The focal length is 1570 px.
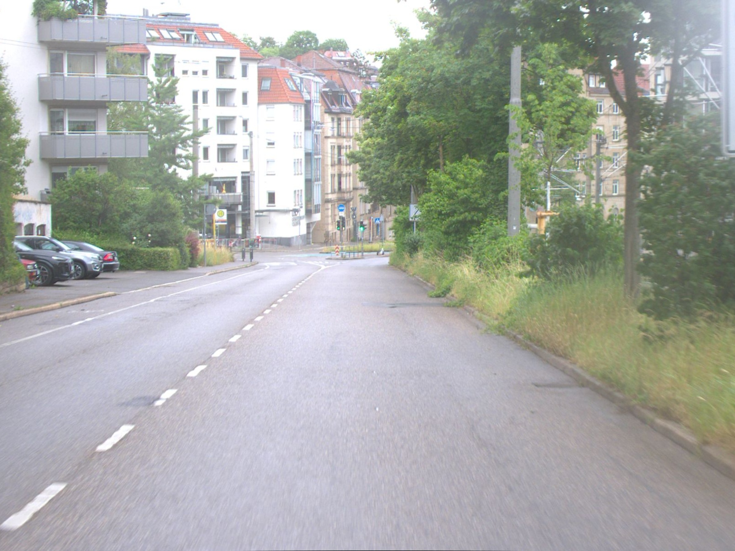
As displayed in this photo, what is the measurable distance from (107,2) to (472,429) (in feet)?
229

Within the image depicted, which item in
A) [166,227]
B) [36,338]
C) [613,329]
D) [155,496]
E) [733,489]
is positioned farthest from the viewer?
[166,227]

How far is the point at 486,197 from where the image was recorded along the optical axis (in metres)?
44.7

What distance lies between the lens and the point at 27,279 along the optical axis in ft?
131

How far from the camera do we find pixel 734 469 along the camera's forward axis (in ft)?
34.2

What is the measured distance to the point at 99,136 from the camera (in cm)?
7725

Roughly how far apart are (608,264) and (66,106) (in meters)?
57.3

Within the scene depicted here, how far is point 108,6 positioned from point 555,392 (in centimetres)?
6658

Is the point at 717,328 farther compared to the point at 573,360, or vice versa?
the point at 573,360

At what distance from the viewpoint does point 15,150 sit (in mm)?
38589

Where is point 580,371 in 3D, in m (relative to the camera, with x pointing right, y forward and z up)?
(2.44, 18.03, -1.10)

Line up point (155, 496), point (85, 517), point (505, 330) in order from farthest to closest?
point (505, 330)
point (155, 496)
point (85, 517)

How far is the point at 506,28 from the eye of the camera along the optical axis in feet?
71.0

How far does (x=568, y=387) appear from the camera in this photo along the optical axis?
1638cm

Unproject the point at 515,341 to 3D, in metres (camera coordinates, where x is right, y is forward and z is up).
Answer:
(2.18, 23.20, -0.97)

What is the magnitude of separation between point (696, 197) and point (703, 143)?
2.77ft

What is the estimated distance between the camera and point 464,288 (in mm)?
41820

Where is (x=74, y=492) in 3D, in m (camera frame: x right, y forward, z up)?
(-1.72, 9.23, -1.27)

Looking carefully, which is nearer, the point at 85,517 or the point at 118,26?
the point at 85,517

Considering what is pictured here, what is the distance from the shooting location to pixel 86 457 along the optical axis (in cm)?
1066

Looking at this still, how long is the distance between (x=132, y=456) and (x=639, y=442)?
12.8 feet

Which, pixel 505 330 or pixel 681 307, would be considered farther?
pixel 505 330

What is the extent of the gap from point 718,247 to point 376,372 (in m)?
4.95
